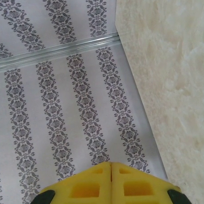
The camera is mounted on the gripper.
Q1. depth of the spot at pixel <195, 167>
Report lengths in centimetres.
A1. approx. 35.5 centimetres

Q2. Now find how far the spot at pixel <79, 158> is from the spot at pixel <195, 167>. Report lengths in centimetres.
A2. approx. 42.5 centimetres

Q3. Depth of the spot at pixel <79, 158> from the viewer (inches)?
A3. approx. 26.2 inches

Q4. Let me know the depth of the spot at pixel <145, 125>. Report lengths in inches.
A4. approx. 27.2 inches

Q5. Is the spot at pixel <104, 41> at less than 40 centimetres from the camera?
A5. no

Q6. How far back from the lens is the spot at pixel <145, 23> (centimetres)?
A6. approx. 41.6 centimetres

